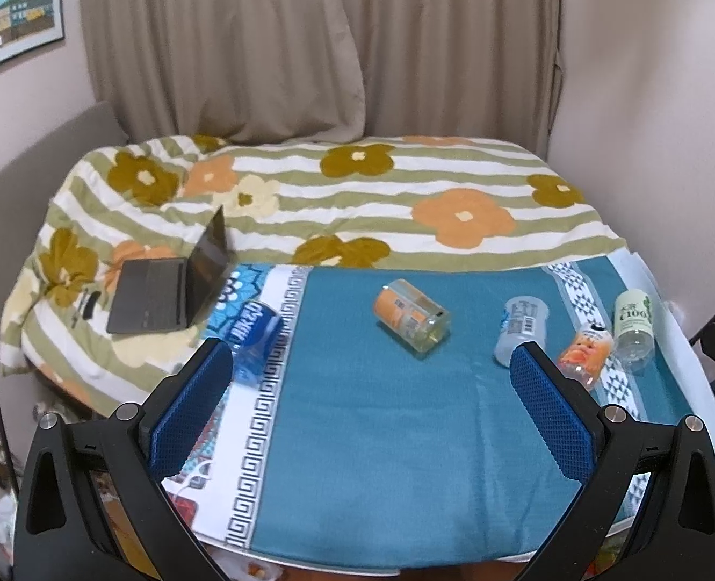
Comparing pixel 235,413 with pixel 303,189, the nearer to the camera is pixel 235,413.
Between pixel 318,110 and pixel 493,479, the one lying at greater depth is pixel 318,110.
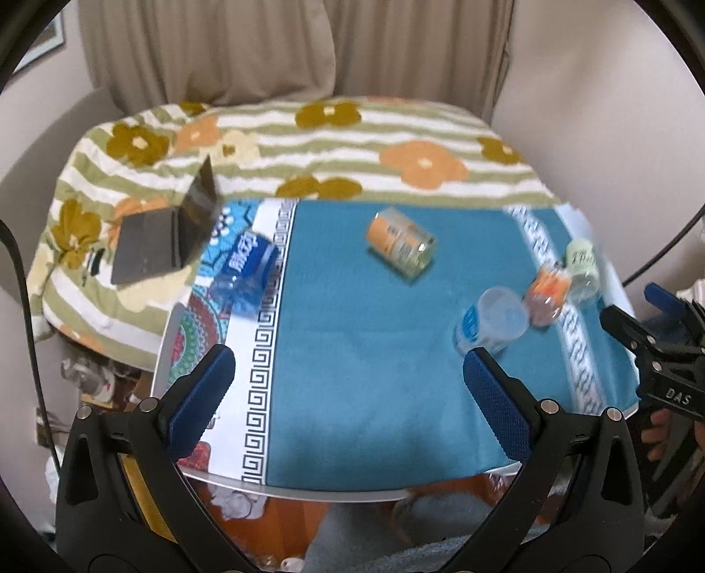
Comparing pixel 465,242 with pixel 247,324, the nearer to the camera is pixel 247,324.
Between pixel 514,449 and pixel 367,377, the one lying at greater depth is pixel 367,377.
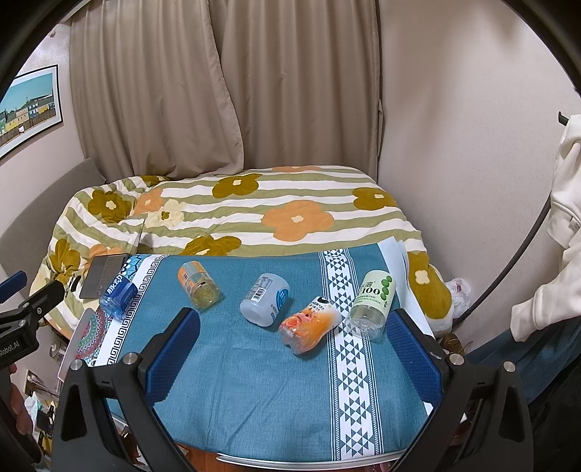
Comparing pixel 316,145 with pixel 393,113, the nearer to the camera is pixel 393,113.
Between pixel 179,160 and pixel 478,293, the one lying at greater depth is pixel 179,160.
